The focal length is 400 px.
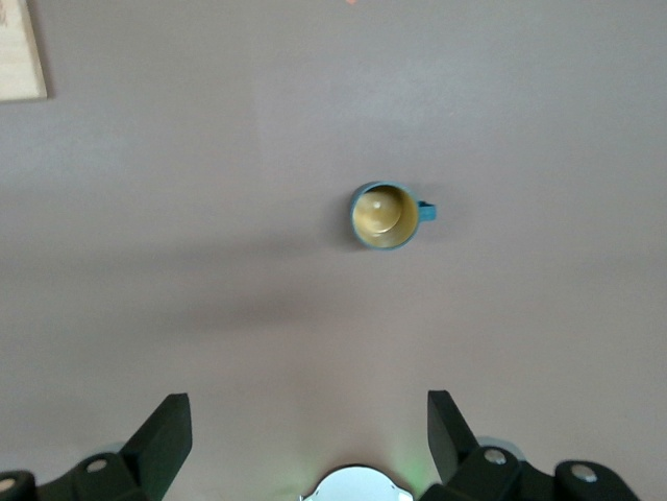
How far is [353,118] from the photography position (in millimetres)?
541

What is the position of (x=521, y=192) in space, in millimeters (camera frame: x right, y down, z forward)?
(260, -84, 564)

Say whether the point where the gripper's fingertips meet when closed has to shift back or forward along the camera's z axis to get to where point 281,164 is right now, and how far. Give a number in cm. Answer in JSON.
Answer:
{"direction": "forward", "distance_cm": 39.1}

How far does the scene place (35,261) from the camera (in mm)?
585

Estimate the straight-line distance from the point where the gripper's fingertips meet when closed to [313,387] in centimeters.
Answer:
49.5

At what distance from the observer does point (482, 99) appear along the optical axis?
53.5cm

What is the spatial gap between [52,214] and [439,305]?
0.574m

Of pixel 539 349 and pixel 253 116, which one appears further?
pixel 539 349

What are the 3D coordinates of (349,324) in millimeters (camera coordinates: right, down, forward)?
(20, 108, 609)

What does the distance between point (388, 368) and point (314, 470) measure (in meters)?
0.222

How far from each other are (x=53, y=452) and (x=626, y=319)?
0.938 m

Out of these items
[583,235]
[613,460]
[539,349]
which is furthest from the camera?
[613,460]

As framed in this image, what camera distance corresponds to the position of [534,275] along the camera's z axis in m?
0.591

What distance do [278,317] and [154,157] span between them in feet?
0.940

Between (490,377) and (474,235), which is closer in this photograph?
(474,235)

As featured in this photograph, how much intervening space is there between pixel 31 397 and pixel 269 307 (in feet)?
1.358

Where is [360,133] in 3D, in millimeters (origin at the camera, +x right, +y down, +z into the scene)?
(32, -161, 545)

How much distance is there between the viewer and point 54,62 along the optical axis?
0.523 metres

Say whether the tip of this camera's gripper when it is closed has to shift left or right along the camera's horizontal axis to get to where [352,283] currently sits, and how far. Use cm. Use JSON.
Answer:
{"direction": "right", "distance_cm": 3.5}

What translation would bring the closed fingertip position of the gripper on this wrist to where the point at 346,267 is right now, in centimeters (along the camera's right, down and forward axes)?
(2.6, -3.7, 42.5)

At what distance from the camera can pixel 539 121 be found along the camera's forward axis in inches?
21.31

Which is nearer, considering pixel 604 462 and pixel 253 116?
pixel 253 116

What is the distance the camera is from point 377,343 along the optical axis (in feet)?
2.022

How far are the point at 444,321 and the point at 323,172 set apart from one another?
28.5 centimetres

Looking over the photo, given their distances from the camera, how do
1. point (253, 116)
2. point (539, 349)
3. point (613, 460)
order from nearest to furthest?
point (253, 116) → point (539, 349) → point (613, 460)

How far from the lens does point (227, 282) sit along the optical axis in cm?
59.3

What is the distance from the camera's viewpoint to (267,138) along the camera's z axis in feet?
1.791
